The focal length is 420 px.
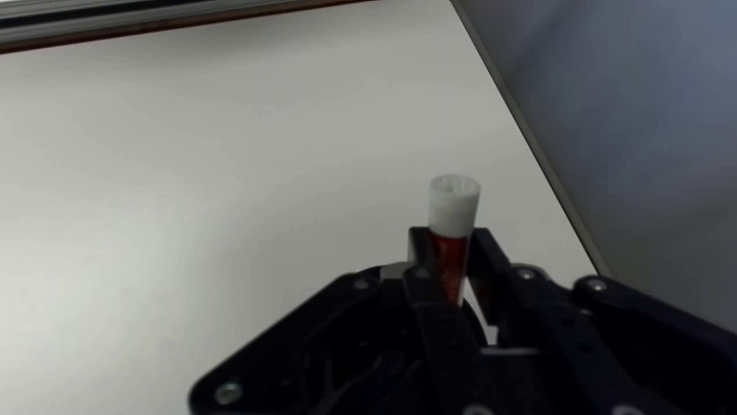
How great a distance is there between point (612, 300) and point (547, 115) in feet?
4.05

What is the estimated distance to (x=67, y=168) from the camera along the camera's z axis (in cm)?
30.9

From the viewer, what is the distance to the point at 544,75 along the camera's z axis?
1.20 metres

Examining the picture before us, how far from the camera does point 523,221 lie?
35.9 cm

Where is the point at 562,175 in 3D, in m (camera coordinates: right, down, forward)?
(0.556, -0.099, 1.228)

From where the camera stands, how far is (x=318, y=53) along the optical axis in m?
0.39

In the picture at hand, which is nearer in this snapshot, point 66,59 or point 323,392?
point 323,392

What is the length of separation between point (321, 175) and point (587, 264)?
23.2 cm

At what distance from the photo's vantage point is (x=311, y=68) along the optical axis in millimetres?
378

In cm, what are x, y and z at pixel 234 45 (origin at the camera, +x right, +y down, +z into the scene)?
(-12.1, -14.4, 37.2)

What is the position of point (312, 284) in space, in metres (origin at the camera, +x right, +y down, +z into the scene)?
(-0.043, 0.055, 0.312)

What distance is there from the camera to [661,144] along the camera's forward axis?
3.056 ft

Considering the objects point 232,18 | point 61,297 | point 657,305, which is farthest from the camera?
point 232,18

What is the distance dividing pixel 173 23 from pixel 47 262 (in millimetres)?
219

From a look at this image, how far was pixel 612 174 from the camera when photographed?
1.07 m

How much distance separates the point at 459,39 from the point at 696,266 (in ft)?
2.80

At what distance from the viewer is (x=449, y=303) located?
10.6 centimetres

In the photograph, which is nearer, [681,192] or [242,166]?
[242,166]

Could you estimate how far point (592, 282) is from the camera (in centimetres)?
12.1

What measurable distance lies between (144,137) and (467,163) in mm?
264

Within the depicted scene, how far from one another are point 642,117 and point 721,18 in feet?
0.77

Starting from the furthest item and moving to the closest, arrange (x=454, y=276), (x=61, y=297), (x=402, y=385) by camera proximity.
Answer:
(x=61, y=297) → (x=454, y=276) → (x=402, y=385)

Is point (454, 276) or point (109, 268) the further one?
point (109, 268)
